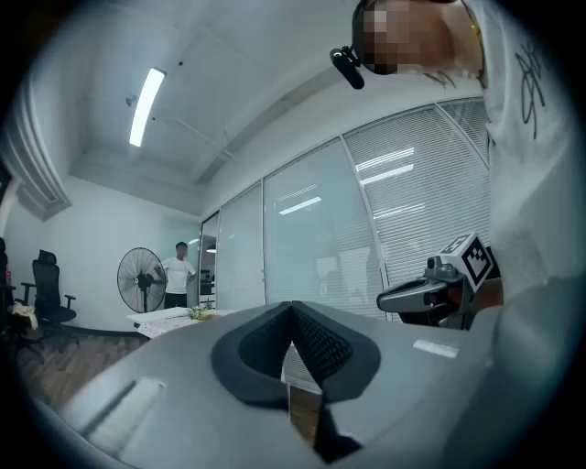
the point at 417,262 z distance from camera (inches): 28.3
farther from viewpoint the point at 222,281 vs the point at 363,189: point at 222,281
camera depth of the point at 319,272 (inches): 43.3
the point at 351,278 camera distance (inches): 37.3
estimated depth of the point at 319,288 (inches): 42.1
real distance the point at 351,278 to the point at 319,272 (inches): 10.4
